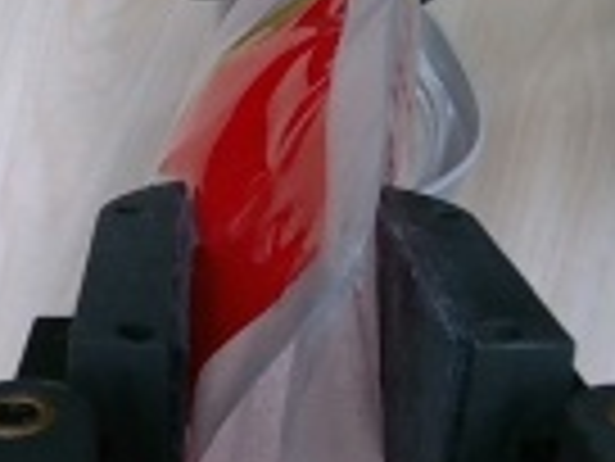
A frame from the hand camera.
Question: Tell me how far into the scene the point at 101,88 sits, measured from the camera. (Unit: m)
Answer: 0.404 m

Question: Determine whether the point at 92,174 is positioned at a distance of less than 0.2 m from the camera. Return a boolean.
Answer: false

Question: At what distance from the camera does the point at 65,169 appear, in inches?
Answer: 15.4 in

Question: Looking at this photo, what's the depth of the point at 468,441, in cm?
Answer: 8.5 cm

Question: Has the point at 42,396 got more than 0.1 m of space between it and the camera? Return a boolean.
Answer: false

